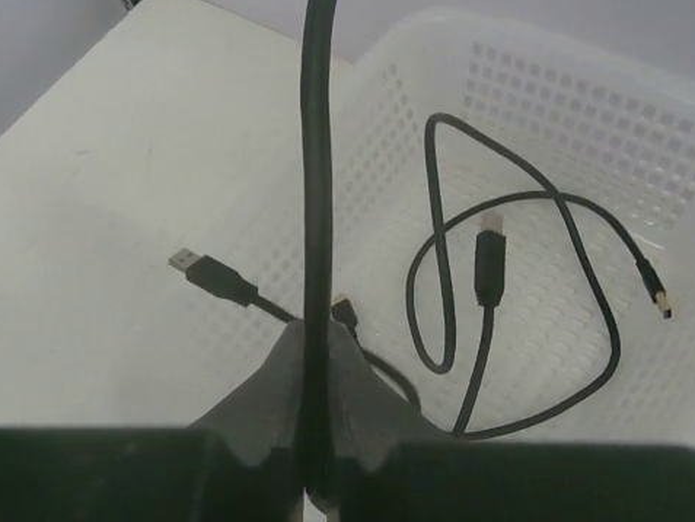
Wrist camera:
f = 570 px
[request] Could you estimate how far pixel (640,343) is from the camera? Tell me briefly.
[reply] Approximately 357 mm.
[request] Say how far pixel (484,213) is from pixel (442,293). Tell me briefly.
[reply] ~73 mm
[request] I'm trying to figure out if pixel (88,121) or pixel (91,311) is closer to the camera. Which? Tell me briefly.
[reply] Pixel (91,311) sits closer.
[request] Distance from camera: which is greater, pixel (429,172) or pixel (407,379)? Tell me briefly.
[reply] I think pixel (429,172).
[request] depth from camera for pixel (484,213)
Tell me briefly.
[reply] Around 420 mm.
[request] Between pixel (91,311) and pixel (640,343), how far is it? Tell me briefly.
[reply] Straight line: 401 mm.
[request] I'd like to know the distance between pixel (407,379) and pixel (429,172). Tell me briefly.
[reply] About 158 mm apart.
